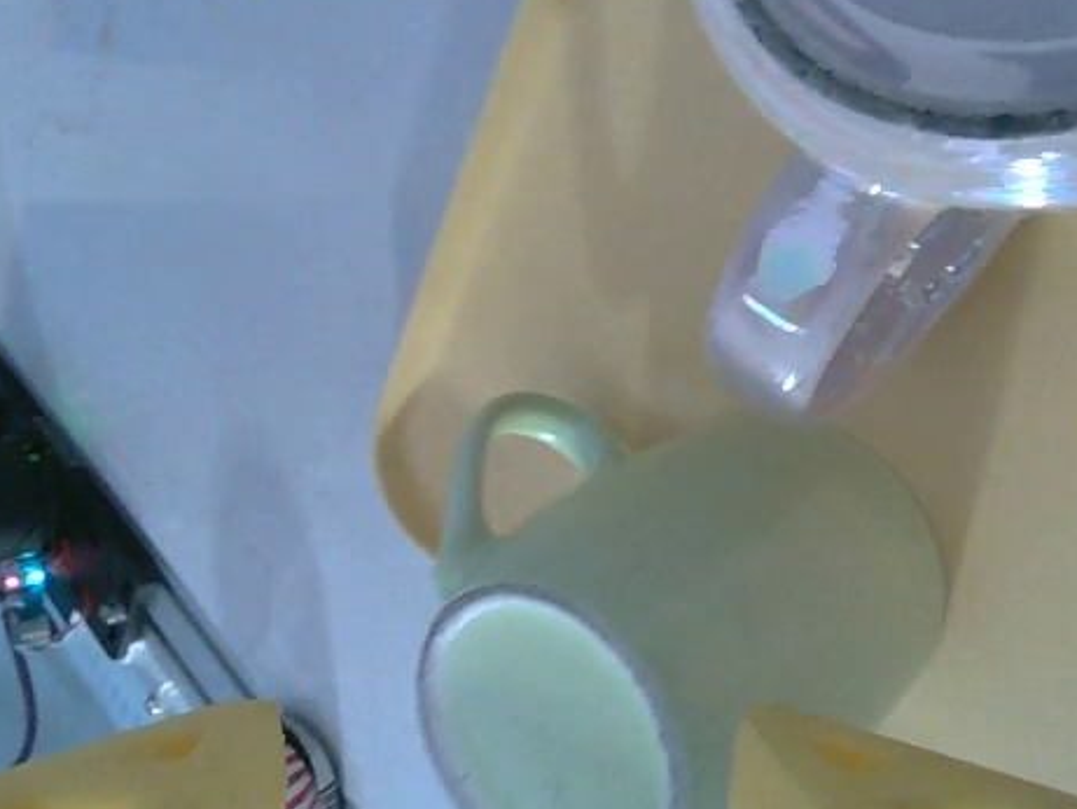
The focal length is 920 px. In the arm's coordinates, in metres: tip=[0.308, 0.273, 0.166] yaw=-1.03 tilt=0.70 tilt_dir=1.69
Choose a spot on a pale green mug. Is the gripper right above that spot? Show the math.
Pale green mug: pixel (741, 567)
Going straight down, the gripper lands at: (907, 463)
Gap right in the picture ≈ -0.010 m
Gap up in the picture ≈ -0.007 m
Picture right, in the arm's axes = (cos(yaw), sin(yaw)) = (cos(-1.03), sin(-1.03)) = (0.515, -0.857)
Picture up, in the arm's axes = (-sin(yaw), cos(yaw)) = (0.857, 0.515)
Move = gap right · picture right + gap up · picture up = -0.010 · (0.515, -0.857) + (-0.007) · (0.857, 0.515) = (-0.011, 0.005) m
New position = tip + move = (0.308, 0.273) + (-0.011, 0.005) = (0.297, 0.278) m
Distance to move = √((-0.011)² + 0.005²) = 0.012 m
Lined up (within 0.02 m)? 0.012 < 0.02, so yes
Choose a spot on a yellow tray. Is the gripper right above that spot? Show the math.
Yellow tray: pixel (1064, 426)
Going straight down, the gripper lands at: (907, 463)
Gap right in the picture ≈ 0.030 m
Gap up in the picture ≈ 0.013 m
Picture right, in the arm's axes = (cos(yaw), sin(yaw)) = (cos(-1.03), sin(-1.03)) = (0.515, -0.857)
Picture up, in the arm's axes = (-sin(yaw), cos(yaw)) = (0.857, 0.515)
Move = gap right · picture right + gap up · picture up = 0.030 · (0.515, -0.857) + 0.013 · (0.857, 0.515) = (0.027, -0.019) m
New position = tip + move = (0.308, 0.273) + (0.027, -0.019) = (0.335, 0.254) m
Distance to move = √(0.027² + (-0.019)²) = 0.033 m
Lined up (within 0.02 m)? 0.033 ≥ 0.02, so no
